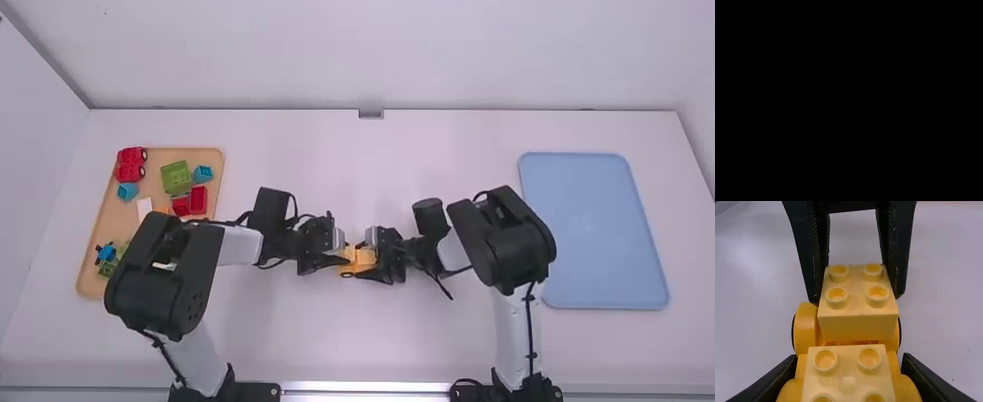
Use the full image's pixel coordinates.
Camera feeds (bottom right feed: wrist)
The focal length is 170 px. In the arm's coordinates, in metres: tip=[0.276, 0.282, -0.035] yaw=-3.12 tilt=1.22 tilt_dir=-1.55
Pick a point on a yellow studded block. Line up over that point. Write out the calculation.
Yellow studded block: at (849, 369)
Spot straight below the gripper: (850, 363)
Error right in the image ~ 0.000 m
Error up in the image ~ -0.017 m
Image right, in the arm's axes = (cos(yaw), sin(yaw)) = (cos(-3.12), sin(-3.12)) = (-1.000, -0.022)
Image up, in the arm's axes = (-sin(yaw), cos(yaw)) = (0.022, -1.000)
Move = error right * image right + error up * image up = 0.000 * (-1.000, -0.022) + (-0.017) * (0.022, -1.000) = (0.000, 0.017) m
Target = tip + move = (0.276, 0.282) + (0.000, 0.017) = (0.276, 0.299) m
Distance to move = sqrt(0.000**2 + 0.017**2) = 0.017 m
Lined up to begin with (within 0.02 m)? 0.017 < 0.02, so yes
